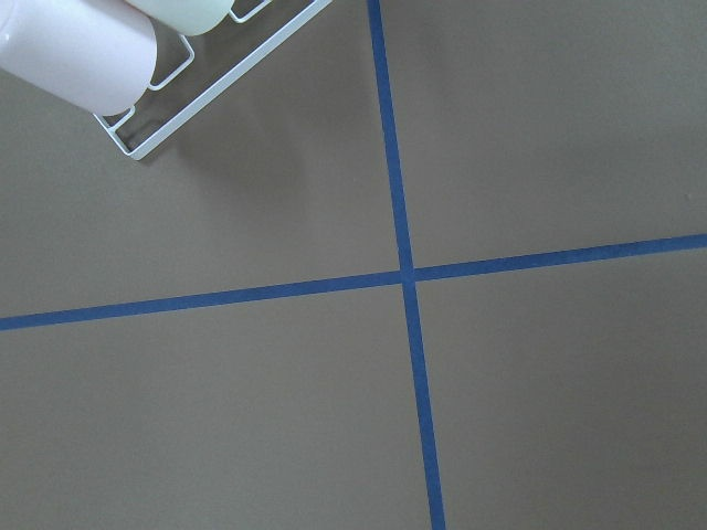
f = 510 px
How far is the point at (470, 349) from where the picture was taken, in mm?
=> 375 millimeters
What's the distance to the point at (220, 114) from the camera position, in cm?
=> 41.1 centimeters
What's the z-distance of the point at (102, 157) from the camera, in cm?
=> 41.9 centimeters
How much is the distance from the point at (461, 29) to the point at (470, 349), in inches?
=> 9.6 inches
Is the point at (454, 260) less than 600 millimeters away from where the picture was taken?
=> Yes
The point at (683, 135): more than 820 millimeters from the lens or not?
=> No
